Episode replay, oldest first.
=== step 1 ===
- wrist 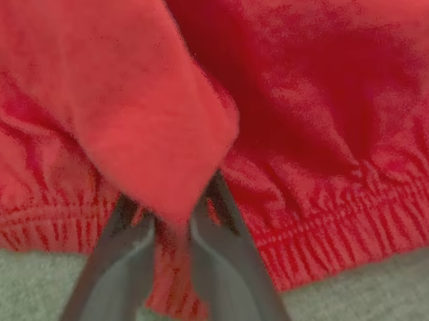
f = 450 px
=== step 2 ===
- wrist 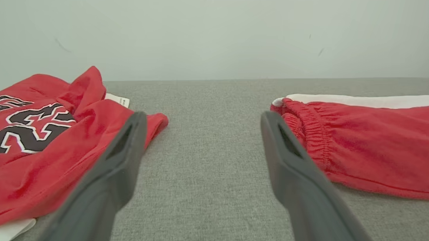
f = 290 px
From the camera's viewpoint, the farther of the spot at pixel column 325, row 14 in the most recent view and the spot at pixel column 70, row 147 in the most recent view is the spot at pixel column 325, row 14 in the most recent view.
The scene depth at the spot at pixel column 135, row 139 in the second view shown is 90 millimeters.
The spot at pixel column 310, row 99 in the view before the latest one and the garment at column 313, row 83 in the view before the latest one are 4 millimeters apart.
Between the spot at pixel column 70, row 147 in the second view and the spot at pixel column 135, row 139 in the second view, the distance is 190 millimeters.
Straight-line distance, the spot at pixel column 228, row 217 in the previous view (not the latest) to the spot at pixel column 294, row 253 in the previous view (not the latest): 34 millimeters.
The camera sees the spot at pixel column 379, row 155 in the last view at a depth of 242 millimeters.
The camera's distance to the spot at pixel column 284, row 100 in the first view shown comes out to 100 millimeters.
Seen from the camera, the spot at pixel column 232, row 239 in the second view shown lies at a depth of 212 millimeters.
